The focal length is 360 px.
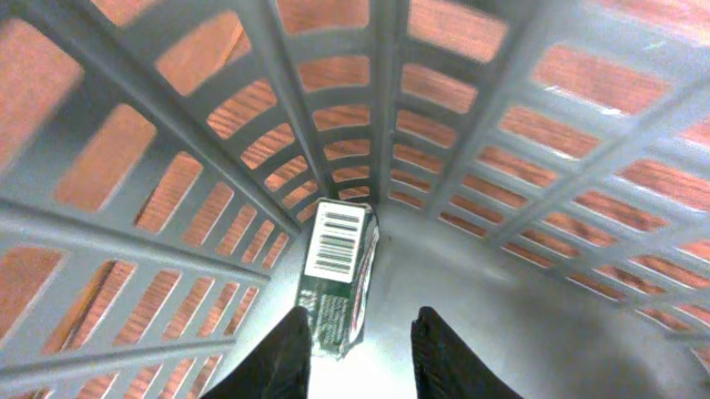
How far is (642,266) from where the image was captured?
0.14 meters

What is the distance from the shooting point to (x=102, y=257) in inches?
3.51

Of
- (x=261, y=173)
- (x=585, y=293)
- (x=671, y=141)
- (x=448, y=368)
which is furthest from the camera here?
(x=585, y=293)

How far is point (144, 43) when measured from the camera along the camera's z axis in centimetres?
7.4

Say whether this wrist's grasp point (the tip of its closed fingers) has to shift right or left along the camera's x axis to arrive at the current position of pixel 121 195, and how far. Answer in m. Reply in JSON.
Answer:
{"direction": "left", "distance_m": 0.056}

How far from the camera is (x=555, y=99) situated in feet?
0.29

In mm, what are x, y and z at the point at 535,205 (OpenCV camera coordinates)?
(68, 2, 137)

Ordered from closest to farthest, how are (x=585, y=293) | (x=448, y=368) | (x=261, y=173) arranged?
(x=448, y=368), (x=261, y=173), (x=585, y=293)

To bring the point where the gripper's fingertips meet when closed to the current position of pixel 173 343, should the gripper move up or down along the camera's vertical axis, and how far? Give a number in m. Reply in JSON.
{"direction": "down", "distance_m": 0.021}

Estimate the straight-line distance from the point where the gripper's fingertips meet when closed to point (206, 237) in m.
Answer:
0.06

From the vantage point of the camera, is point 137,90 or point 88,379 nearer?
point 137,90

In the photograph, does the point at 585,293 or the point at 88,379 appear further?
the point at 585,293

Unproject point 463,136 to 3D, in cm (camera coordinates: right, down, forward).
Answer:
(3.5, -2.1, 12.1)

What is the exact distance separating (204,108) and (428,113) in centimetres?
6.8

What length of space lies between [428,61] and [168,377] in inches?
5.90

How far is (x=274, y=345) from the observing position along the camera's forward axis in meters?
0.07

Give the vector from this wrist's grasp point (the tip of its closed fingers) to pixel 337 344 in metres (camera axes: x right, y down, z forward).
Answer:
(-0.007, 0.020, 0.040)

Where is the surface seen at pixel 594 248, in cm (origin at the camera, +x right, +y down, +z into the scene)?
(9.5, 2.0, 14.4)

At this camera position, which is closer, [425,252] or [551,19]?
[551,19]

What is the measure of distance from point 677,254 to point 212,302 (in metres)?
0.17

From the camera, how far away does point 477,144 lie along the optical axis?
0.397 ft

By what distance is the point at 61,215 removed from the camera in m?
0.07

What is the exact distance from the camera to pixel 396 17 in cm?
8.7

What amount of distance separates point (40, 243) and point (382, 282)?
6.17 inches

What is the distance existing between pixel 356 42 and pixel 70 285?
9.3cm

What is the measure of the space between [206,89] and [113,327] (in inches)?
2.91

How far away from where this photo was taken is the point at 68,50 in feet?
0.21
